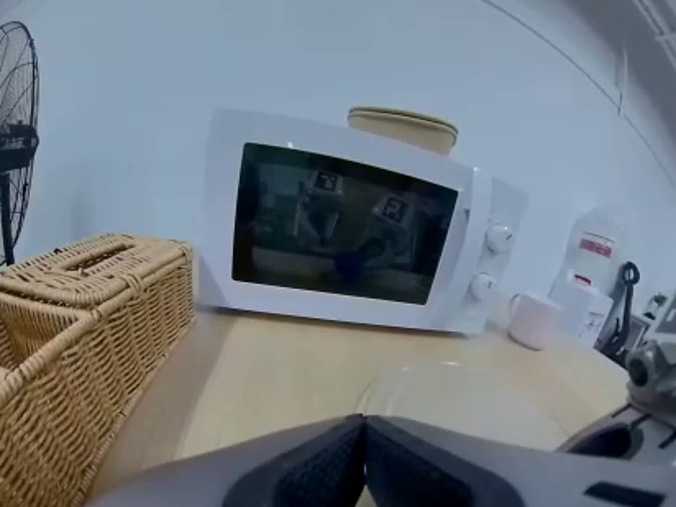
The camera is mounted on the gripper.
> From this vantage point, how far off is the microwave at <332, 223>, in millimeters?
That's 298 mm.
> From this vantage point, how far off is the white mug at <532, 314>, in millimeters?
That's 416 mm.
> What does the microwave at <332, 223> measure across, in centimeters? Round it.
Roughly 24 cm.
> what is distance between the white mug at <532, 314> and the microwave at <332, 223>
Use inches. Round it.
That's roughly 16 in.
